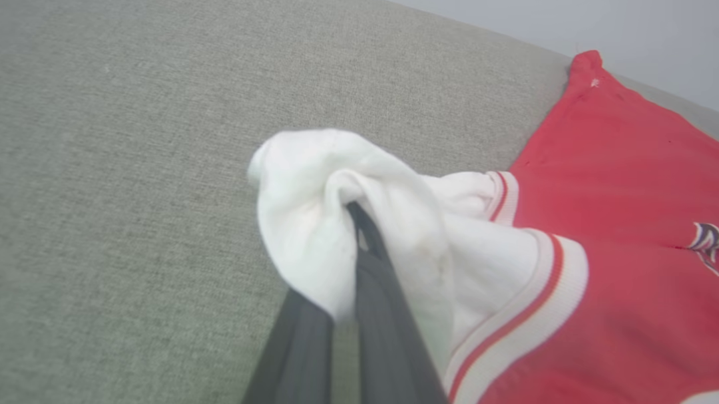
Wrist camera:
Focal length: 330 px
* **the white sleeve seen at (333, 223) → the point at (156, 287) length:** 9.0 centimetres.
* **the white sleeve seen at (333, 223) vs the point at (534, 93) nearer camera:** The white sleeve seen at (333, 223).
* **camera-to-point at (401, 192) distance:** 8.9 centimetres.
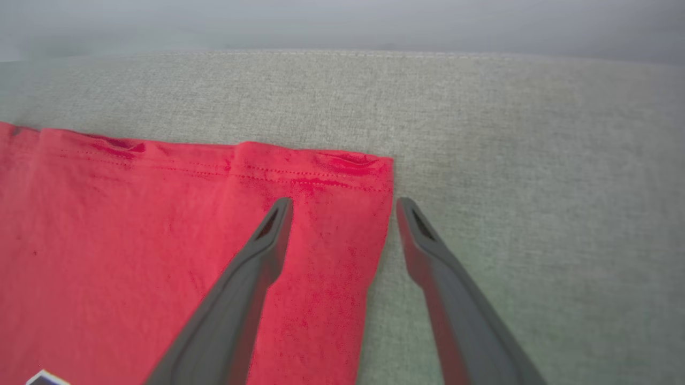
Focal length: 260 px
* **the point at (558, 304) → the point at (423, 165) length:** 8.6 centimetres.
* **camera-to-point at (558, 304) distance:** 10.9 centimetres.
